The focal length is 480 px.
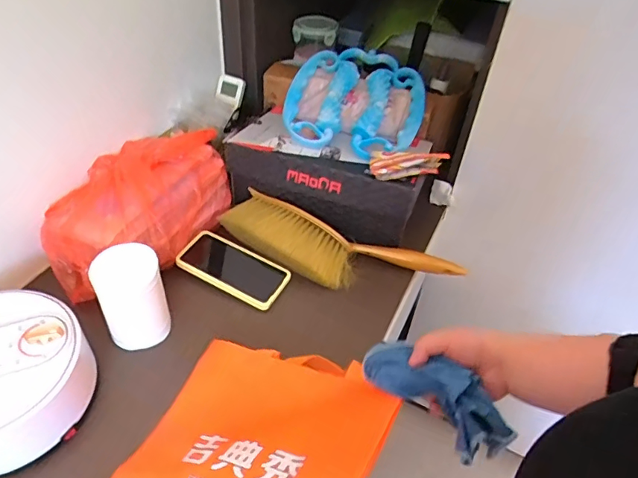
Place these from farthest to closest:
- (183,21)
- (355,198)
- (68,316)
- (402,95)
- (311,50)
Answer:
(311,50) > (183,21) > (402,95) > (355,198) > (68,316)

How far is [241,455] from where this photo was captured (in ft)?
1.621

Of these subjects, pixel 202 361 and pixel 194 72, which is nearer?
pixel 202 361

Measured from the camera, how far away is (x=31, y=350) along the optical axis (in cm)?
53.6

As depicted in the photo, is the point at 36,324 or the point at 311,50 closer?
the point at 36,324

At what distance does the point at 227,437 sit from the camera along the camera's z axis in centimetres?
53.2

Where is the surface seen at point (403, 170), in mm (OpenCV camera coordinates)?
(128, -105, 737)

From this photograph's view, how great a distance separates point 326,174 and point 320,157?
0.050 metres

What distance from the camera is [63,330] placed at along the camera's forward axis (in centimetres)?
55.6

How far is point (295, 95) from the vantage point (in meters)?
0.835

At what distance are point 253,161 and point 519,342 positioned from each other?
0.487m

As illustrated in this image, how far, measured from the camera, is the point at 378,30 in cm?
105.1

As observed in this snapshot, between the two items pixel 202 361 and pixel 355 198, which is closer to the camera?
pixel 202 361

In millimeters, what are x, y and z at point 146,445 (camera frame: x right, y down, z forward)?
(-196, 234, 545)

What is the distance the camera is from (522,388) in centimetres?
47.6

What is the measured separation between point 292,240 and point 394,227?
0.170 m

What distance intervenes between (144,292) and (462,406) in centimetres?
40.6

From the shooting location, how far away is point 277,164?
0.775 meters

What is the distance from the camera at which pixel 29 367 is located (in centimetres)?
52.3

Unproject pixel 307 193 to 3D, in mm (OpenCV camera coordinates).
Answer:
(-19, -74, 788)

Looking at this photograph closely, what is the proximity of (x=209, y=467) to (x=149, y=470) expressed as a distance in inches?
2.81

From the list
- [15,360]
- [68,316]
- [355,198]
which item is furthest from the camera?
[355,198]
